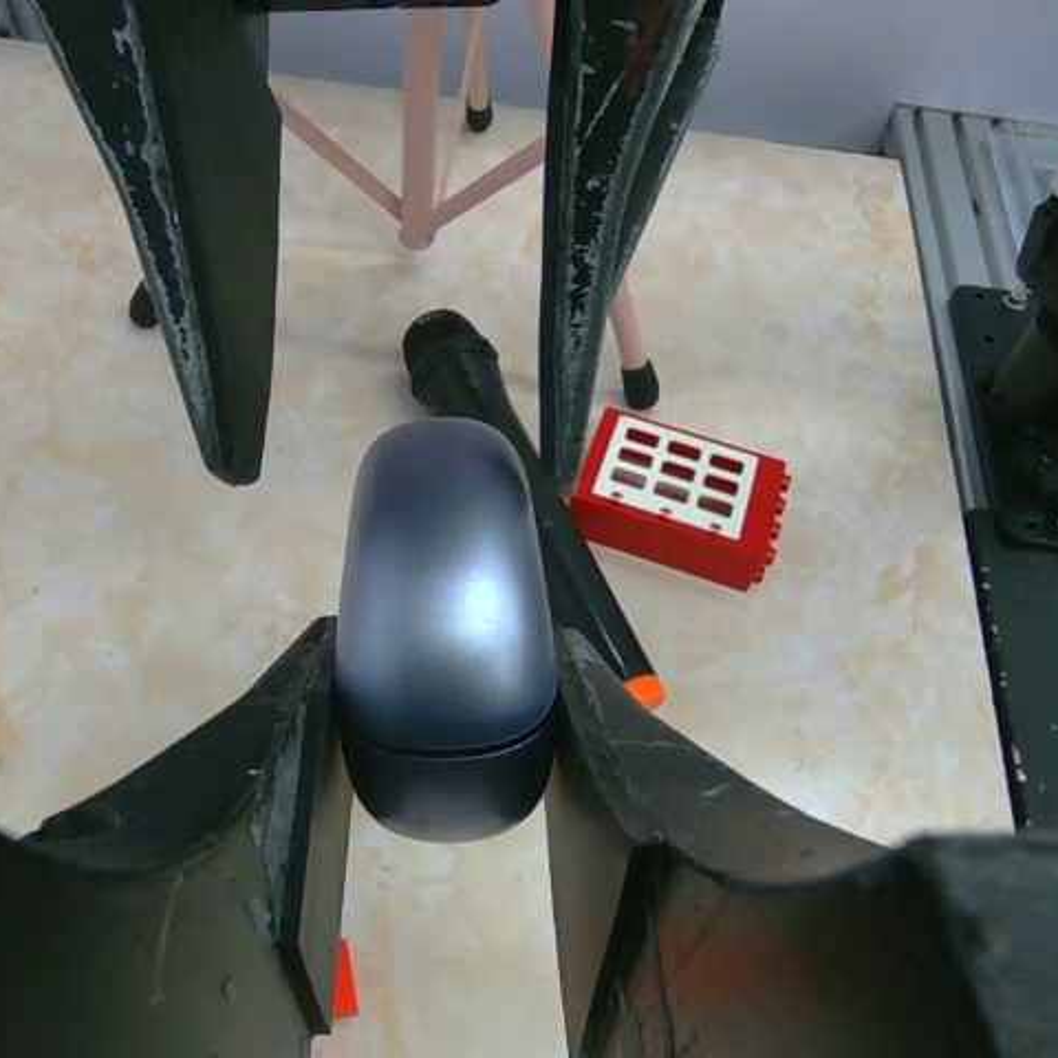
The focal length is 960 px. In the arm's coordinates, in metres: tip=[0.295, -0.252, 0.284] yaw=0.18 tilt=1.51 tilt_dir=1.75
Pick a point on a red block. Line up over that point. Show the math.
Red block: at (679, 501)
Spot straight below the gripper: (445, 652)
Offset right in the picture: about 0.111 m
Offset up in the picture: about 0.215 m
Picture right, in the arm's axes = (cos(yaw), sin(yaw)) = (cos(0.18), sin(0.18)) = (0.984, 0.179)
Picture up, in the arm's axes = (-sin(yaw), cos(yaw)) = (-0.179, 0.984)
Move = offset right * picture right + offset up * picture up = 0.111 * (0.984, 0.179) + 0.215 * (-0.179, 0.984) = (0.071, 0.231) m
New position = tip + move = (0.295, -0.252) + (0.071, 0.231) = (0.366, -0.021) m
Distance to move = sqrt(0.071^2 + 0.231^2) = 0.242 m
Lined up to begin with (within 0.02 m)? 0.242 >= 0.02, so no
